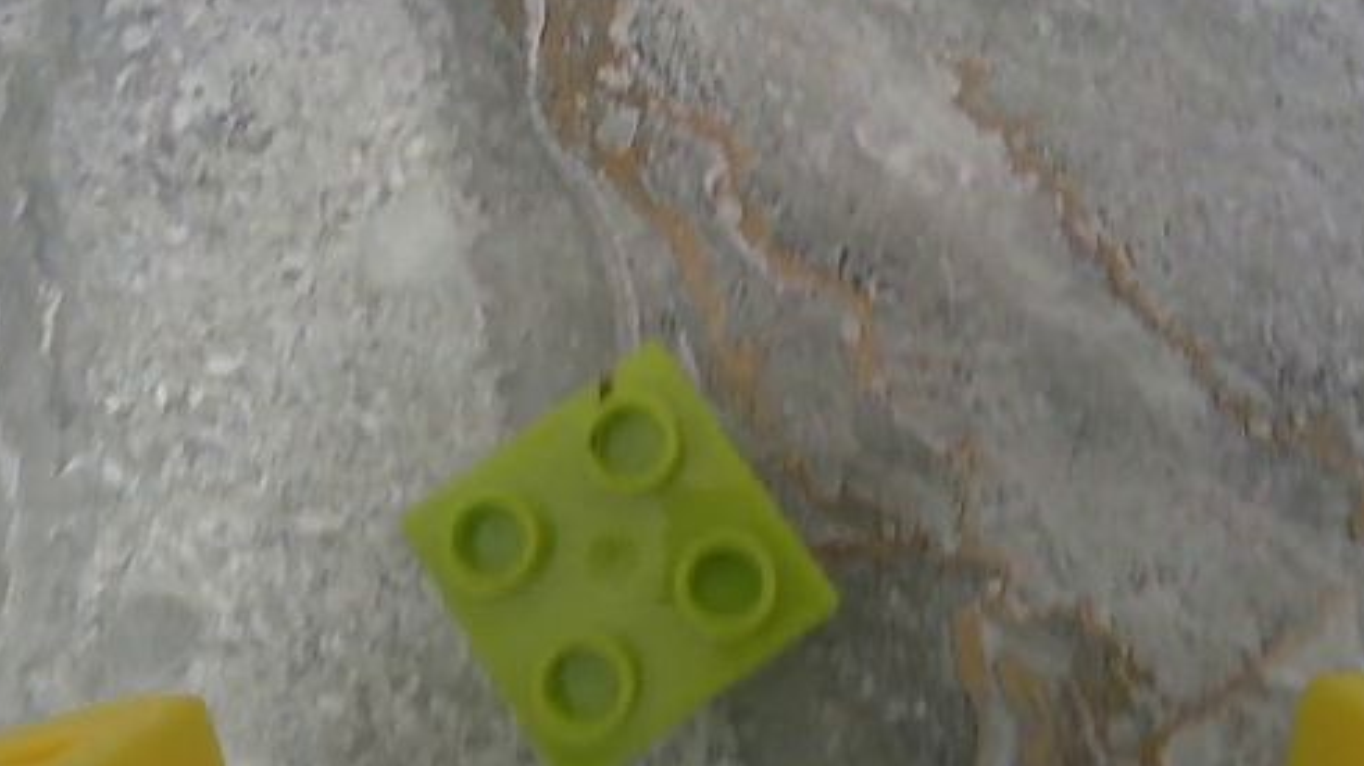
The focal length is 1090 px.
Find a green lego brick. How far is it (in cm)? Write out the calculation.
Pixel: (618, 567)
Endpoints: (482, 660), (751, 473)
Span in pixels = sqrt((751 - 482)^2 + (660 - 473)^2) = 328 px
Real span: about 3.1 cm
Depth = focal length * real span / span in pixels = 1090 * 3.1 / 328 = 10.3 cm
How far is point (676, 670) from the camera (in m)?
0.10
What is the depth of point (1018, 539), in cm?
12.1
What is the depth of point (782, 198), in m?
0.13
